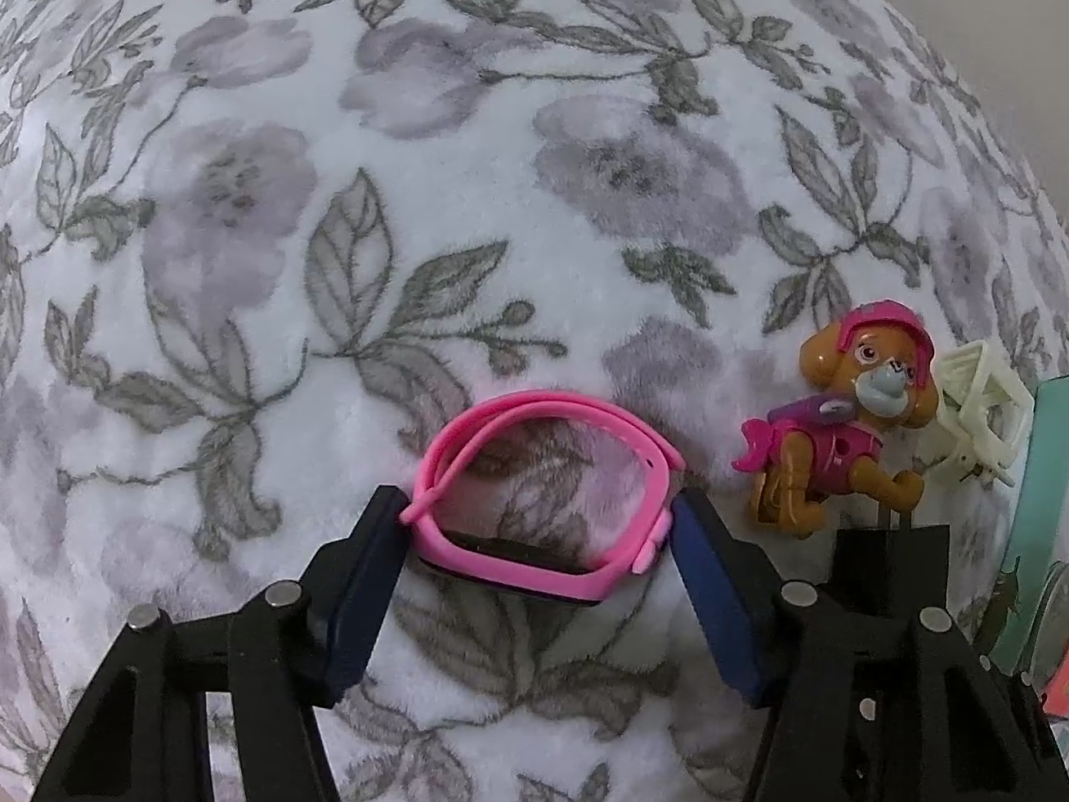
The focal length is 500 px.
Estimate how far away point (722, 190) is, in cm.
15.4
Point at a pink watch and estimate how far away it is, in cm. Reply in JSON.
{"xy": [503, 563], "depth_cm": 10.5}
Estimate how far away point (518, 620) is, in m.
0.119
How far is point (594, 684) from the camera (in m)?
0.118
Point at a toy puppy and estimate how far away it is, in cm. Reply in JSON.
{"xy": [871, 360], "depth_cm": 12.0}
